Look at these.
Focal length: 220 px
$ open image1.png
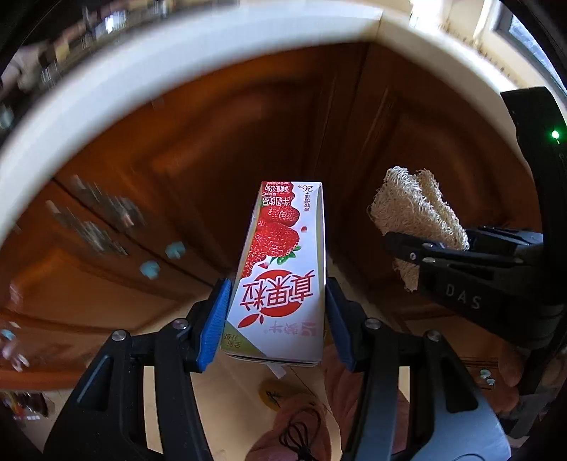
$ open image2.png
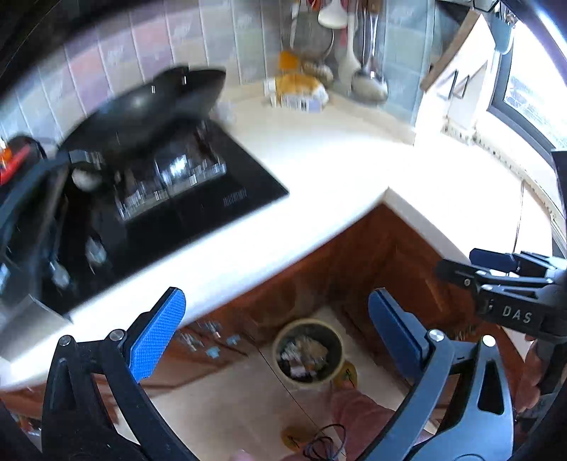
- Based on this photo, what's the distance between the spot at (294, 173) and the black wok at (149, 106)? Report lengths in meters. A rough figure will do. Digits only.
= 0.43
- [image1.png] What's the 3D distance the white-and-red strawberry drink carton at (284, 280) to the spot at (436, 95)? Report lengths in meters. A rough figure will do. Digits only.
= 0.29
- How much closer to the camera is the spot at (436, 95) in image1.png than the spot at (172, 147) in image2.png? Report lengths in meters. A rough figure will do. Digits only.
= 0.13
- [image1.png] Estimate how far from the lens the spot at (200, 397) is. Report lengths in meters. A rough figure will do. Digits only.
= 0.62
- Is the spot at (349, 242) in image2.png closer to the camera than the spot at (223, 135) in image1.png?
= No
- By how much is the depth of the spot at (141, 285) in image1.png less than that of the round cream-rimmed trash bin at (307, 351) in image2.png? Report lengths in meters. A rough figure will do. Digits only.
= 0.39
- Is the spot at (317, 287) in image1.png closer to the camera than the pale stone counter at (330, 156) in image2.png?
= Yes
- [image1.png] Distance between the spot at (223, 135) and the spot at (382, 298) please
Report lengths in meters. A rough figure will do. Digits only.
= 0.69
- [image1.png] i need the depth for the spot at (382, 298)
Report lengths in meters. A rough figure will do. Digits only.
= 0.66
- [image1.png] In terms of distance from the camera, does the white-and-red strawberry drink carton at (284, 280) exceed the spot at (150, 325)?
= No
